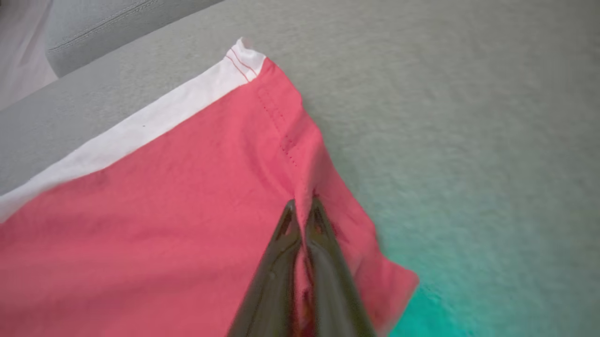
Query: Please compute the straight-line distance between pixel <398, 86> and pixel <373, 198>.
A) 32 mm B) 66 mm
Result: B
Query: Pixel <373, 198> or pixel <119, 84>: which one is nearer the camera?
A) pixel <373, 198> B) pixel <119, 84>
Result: A
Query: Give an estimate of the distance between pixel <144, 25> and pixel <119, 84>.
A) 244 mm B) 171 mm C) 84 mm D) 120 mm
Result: A
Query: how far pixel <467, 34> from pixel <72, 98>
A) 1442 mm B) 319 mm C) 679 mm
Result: B
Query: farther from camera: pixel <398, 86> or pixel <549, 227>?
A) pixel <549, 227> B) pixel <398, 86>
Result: B
